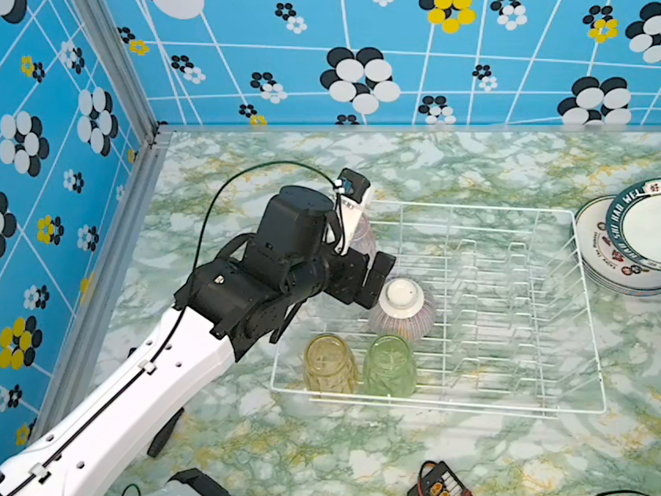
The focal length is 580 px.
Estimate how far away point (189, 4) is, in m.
1.042
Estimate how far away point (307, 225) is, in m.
0.564
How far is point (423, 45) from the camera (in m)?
1.122
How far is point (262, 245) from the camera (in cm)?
56.0
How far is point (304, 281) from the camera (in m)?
0.601
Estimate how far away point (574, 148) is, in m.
1.194
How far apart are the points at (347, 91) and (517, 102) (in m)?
0.360
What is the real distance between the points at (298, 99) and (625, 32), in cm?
65.8
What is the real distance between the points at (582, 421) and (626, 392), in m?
0.087
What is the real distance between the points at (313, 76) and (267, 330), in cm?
72.7
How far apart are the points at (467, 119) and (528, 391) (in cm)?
59.7
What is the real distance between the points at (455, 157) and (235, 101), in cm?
47.5
